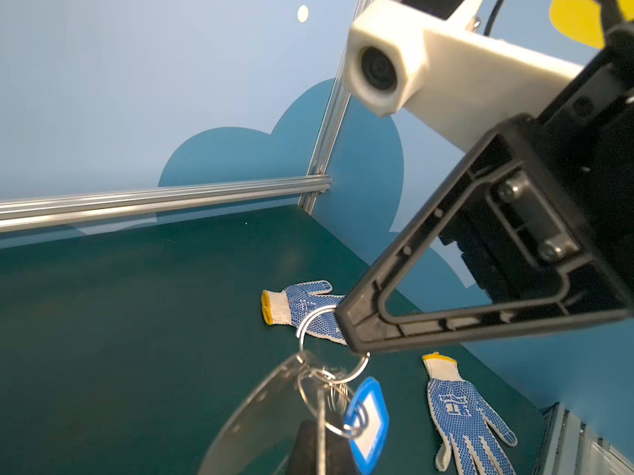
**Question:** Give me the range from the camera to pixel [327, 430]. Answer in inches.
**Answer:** Roughly 3 in.

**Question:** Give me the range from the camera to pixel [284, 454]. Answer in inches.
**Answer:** Roughly 14 in.

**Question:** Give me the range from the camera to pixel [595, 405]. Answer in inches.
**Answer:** Roughly 22 in.

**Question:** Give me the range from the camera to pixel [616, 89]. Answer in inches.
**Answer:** Roughly 3 in.

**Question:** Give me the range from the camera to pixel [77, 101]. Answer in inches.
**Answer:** Roughly 18 in.

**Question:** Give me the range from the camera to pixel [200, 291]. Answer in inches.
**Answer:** Roughly 20 in.

